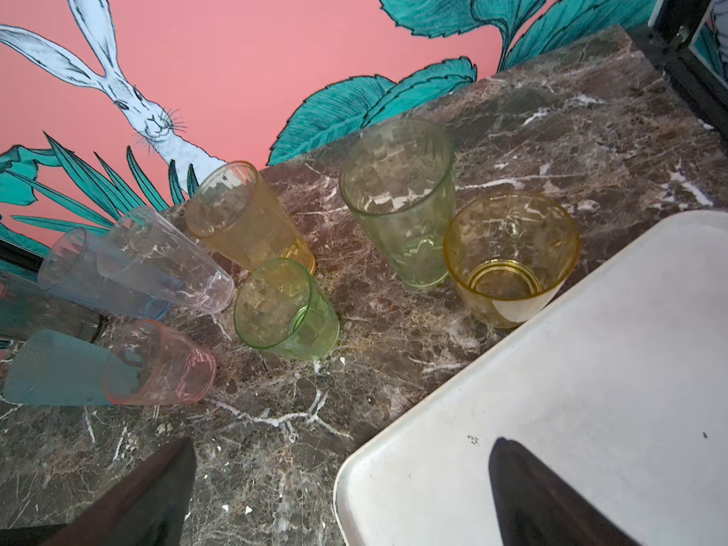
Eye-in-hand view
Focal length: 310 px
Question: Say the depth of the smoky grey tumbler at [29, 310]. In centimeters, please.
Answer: About 39.3 cm

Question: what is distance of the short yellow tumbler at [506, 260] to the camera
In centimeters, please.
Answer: About 30.4 cm

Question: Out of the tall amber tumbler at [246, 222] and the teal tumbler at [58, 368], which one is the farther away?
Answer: The teal tumbler

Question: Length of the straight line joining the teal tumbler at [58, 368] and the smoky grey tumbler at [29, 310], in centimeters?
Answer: About 15.2 cm

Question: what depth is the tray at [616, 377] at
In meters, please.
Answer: About 0.246 m

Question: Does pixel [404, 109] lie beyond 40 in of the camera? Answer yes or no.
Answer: No

